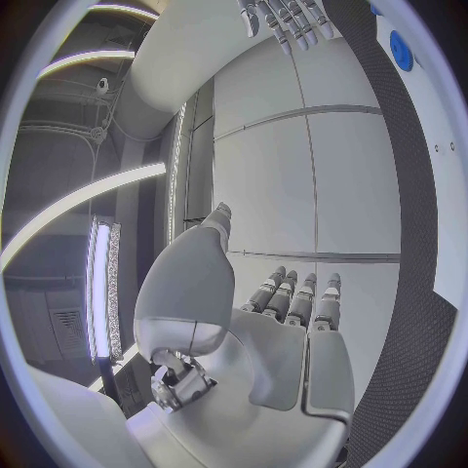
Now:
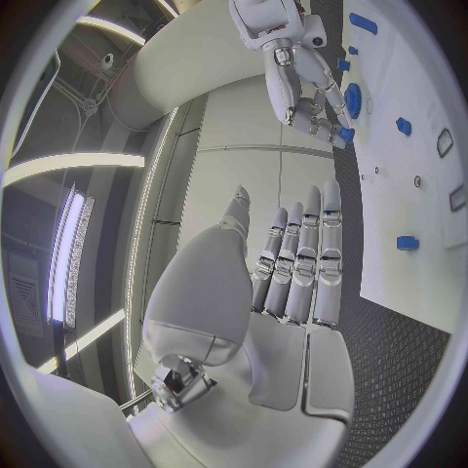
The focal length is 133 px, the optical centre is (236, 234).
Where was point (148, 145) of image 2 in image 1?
[165, 150]
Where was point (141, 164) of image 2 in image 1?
[162, 170]
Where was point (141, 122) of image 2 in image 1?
[153, 130]
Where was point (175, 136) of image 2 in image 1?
[190, 132]
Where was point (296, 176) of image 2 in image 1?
[328, 140]
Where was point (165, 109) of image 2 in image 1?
[173, 109]
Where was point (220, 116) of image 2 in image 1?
[232, 96]
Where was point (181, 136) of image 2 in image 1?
[196, 131]
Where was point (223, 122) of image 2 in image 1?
[236, 101]
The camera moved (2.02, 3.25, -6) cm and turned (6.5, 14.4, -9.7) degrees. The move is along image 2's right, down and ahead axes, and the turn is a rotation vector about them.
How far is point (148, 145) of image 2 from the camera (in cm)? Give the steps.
Same point in image 1: (165, 150)
Lens distortion: too large to triangulate
Depth ~ 109.8 cm
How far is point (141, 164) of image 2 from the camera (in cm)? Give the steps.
Same point in image 1: (162, 170)
Lens distortion: too large to triangulate
Depth ~ 98.2 cm
